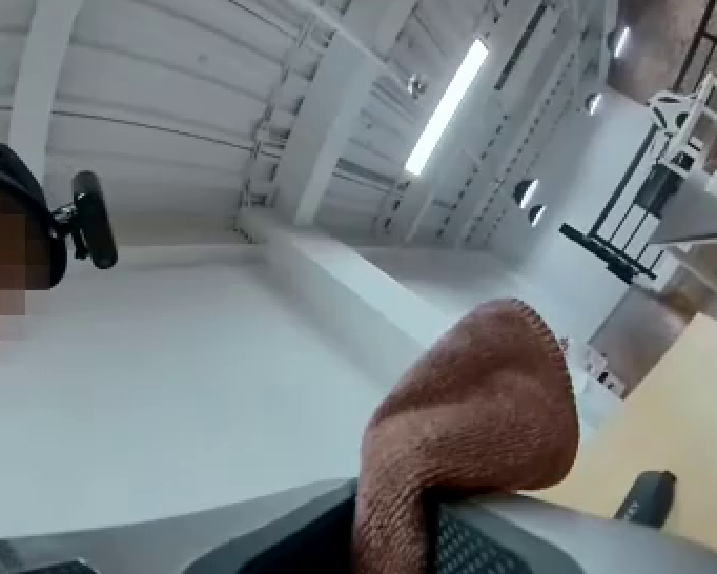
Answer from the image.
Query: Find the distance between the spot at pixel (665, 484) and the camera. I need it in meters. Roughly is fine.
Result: About 0.3 m
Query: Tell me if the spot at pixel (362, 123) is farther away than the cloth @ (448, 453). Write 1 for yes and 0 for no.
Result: 1
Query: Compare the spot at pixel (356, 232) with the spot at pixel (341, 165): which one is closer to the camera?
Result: The spot at pixel (341, 165)
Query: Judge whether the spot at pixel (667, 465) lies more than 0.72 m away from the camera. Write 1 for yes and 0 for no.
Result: 0
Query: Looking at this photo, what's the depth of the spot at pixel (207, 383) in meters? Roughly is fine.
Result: About 1.1 m
